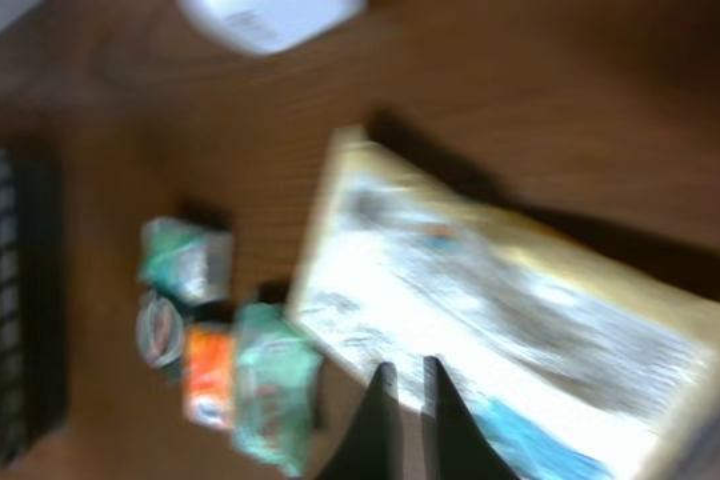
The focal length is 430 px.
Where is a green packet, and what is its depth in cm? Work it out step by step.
Location: (276, 366)
Edges: (234, 388), (314, 392)
Span in the image = √((314 − 234)² + (392 − 388)²) = 80 px
Real span ≈ 5.2 cm
Depth = focal length × real span / span in the image = 430 × 5.2 / 80 = 27.9 cm
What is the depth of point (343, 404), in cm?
29.1
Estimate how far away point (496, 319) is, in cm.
19.7
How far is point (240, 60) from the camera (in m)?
0.324
